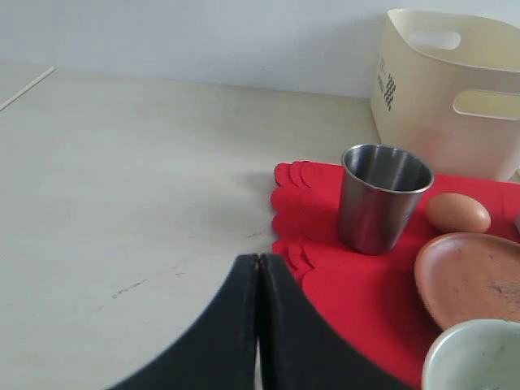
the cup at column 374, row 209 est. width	0.064 m.
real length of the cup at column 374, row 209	0.099 m.
